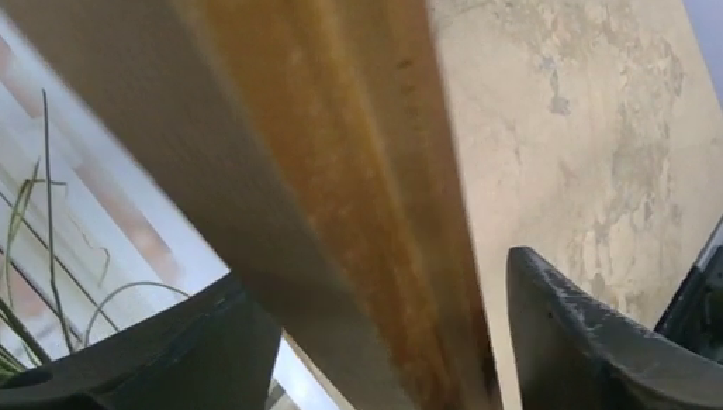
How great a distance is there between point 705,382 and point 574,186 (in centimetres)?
48.7

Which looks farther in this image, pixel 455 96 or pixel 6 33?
pixel 455 96

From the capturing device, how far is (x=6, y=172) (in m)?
0.27

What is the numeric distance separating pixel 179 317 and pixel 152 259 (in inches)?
8.45

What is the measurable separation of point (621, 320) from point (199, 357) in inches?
2.59

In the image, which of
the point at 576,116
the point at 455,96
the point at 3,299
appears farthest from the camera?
the point at 576,116

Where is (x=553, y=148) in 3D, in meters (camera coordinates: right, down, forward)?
(0.169, -0.049, 0.515)

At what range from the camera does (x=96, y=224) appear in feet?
0.95

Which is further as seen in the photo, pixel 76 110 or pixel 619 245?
pixel 619 245

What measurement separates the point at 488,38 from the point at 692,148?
1.219ft

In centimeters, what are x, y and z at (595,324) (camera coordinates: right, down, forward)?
(3.7, 1.9, 9.3)

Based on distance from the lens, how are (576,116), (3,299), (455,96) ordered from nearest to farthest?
(3,299)
(455,96)
(576,116)

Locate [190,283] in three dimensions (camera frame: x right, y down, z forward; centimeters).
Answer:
(-8.3, 3.8, 31.3)

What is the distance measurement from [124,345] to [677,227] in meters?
0.67

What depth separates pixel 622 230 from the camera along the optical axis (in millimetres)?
570

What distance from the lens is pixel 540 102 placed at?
1.677 ft

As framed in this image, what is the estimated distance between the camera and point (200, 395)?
0.301 feet

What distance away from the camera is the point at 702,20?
0.74m

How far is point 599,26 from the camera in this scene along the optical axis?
23.20 inches

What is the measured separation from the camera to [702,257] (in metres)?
0.67

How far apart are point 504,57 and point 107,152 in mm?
320

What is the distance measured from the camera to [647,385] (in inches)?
2.64
